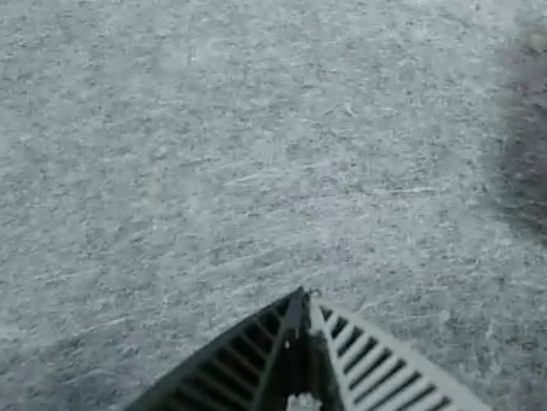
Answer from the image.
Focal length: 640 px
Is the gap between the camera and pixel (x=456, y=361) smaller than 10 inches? yes
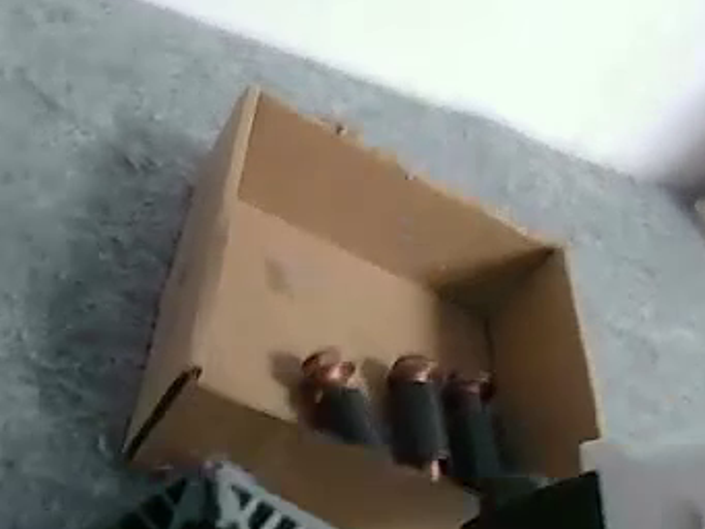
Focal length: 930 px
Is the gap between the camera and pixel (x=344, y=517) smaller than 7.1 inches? no
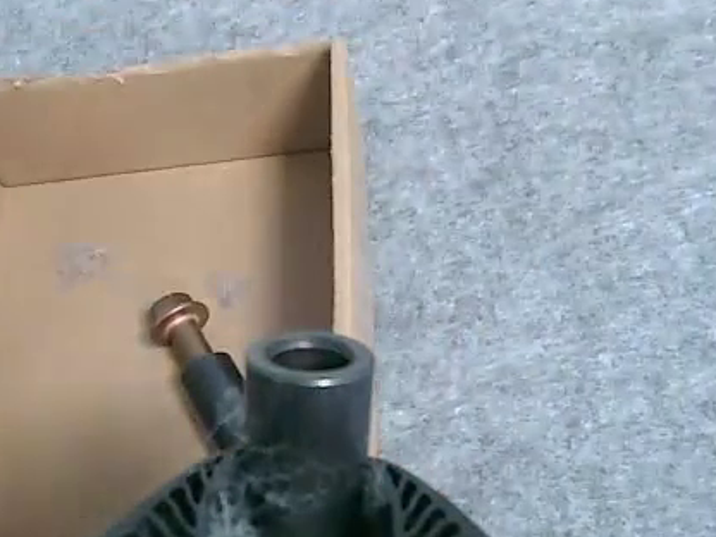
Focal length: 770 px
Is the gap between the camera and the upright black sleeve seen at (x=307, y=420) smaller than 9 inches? yes
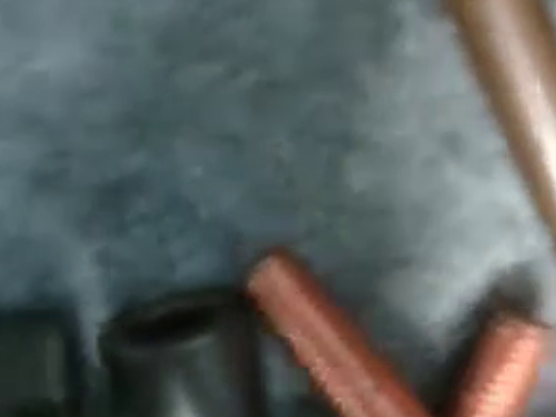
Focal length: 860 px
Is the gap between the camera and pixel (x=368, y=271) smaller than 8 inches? yes
